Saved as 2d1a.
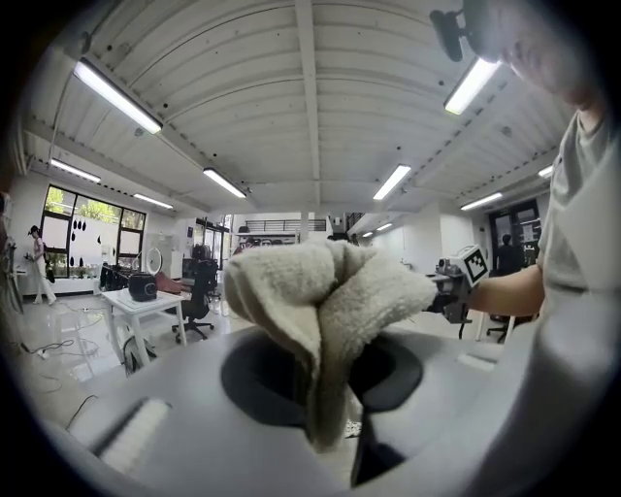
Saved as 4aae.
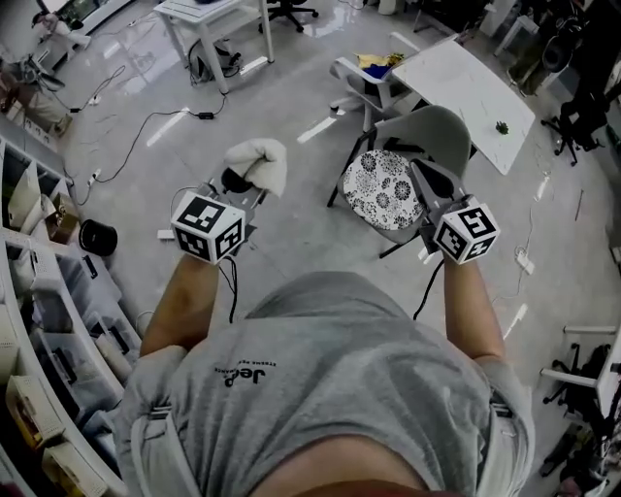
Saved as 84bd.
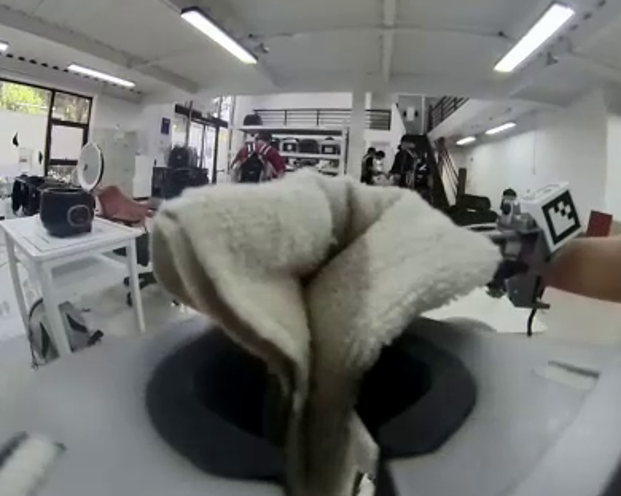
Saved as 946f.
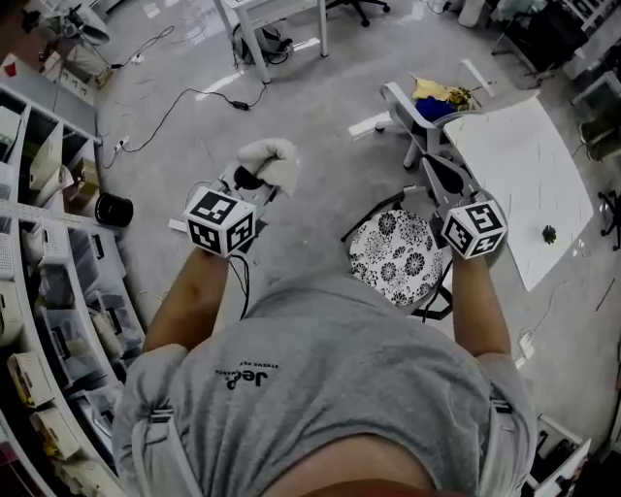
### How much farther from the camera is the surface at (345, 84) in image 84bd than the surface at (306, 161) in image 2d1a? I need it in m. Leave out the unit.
0.89

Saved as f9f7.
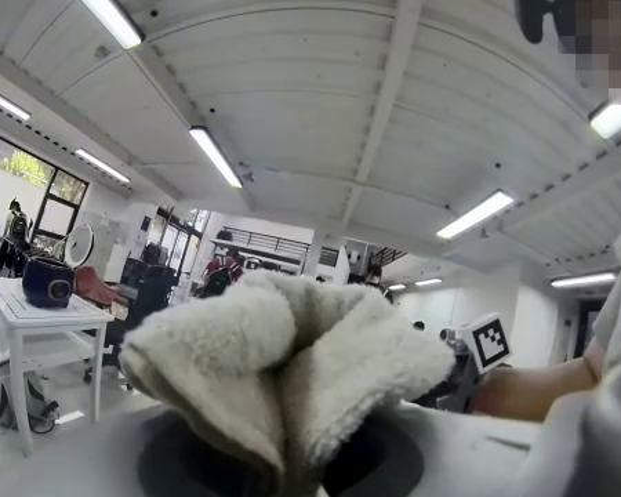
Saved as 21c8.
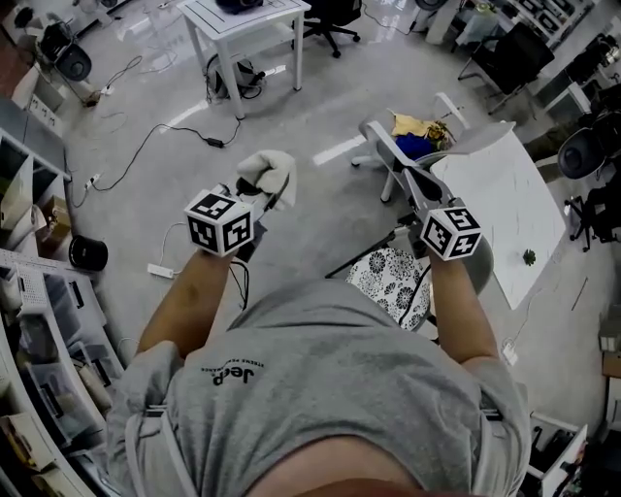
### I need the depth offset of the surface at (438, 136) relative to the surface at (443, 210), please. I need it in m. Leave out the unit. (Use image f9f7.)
-1.08

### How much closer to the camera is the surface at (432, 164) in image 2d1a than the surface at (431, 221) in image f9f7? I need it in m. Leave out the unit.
1.38

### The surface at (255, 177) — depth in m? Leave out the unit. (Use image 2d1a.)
2.86

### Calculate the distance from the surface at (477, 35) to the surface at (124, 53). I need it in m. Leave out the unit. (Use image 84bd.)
4.83

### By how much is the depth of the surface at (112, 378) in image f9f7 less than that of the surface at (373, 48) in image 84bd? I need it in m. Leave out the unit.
1.27

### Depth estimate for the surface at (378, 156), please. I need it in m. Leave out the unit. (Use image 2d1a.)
2.11

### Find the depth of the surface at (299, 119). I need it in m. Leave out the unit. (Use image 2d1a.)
1.48

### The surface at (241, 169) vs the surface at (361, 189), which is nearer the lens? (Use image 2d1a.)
surface at (241, 169)

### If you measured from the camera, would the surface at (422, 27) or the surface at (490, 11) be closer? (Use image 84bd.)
surface at (490, 11)

